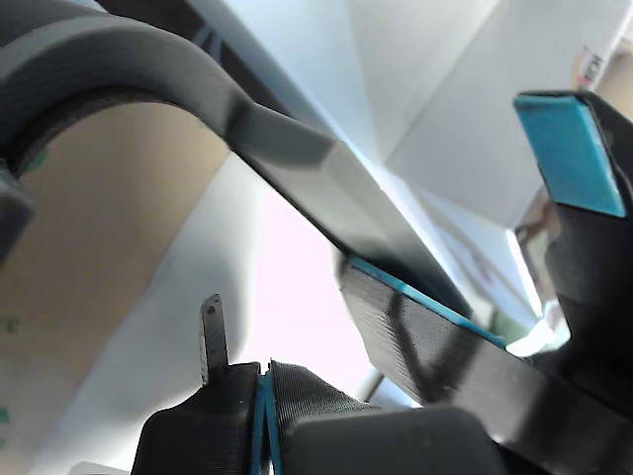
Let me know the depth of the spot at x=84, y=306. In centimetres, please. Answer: 10.1
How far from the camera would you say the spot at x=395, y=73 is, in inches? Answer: 12.1
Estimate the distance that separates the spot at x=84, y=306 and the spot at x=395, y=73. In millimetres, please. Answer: 236
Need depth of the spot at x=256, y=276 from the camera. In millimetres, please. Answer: 132
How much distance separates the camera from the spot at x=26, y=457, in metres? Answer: 0.103
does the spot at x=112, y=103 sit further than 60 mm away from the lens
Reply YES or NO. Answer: YES
